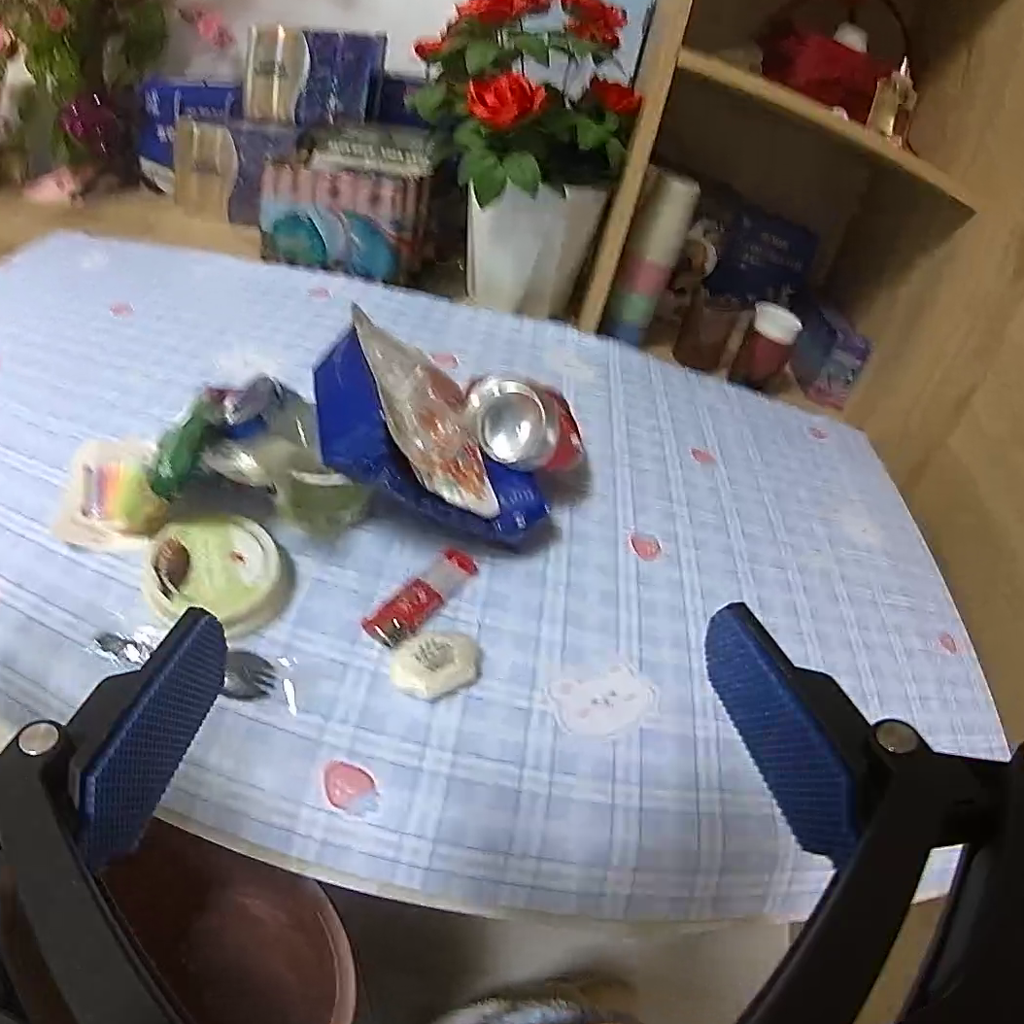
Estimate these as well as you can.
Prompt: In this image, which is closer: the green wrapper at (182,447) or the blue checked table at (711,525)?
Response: the green wrapper

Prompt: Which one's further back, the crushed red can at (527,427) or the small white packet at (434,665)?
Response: the crushed red can

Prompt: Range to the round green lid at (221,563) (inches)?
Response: 13 inches

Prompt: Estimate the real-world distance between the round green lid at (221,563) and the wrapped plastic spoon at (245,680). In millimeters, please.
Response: 70 millimeters

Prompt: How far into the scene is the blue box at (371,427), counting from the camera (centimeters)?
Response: 31 centimeters

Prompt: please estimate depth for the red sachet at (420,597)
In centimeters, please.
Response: 34 centimeters

